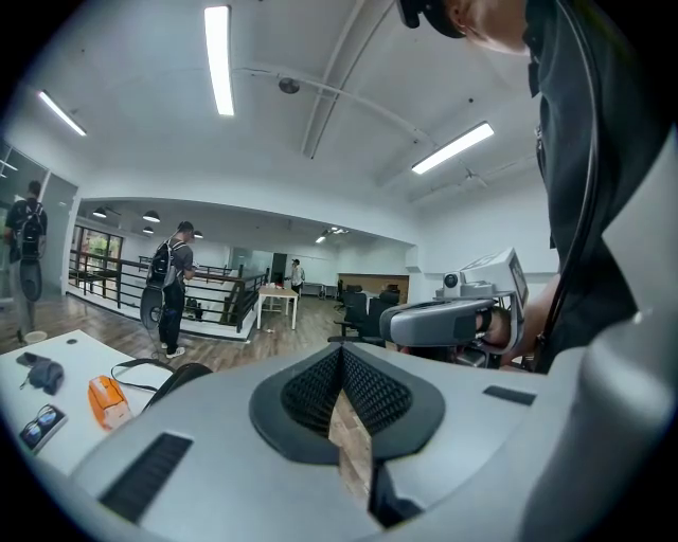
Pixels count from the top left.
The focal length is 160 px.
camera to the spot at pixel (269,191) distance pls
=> Somewhere near 2.40m.
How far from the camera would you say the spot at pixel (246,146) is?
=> Close to 2.20m.
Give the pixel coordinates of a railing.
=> (213,294)
